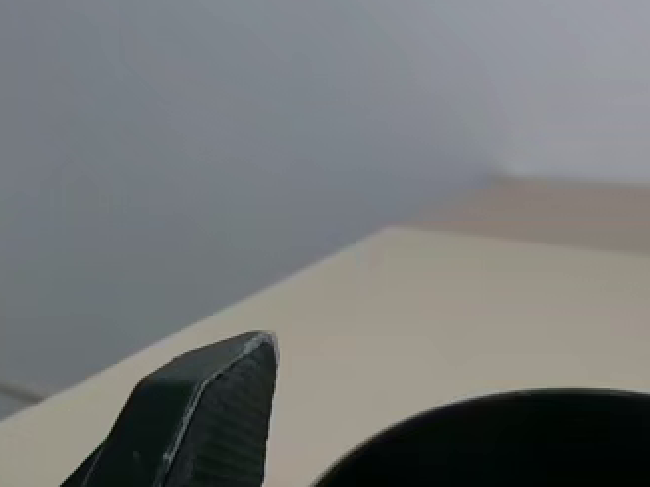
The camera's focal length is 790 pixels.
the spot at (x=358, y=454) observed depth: 140 mm
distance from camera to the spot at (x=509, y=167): 799 mm
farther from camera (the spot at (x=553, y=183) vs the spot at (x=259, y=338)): the spot at (x=553, y=183)
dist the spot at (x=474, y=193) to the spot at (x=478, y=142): 94 mm
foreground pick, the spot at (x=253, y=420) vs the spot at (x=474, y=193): the spot at (x=253, y=420)
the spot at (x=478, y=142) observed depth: 811 mm
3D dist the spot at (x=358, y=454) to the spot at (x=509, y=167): 695 mm
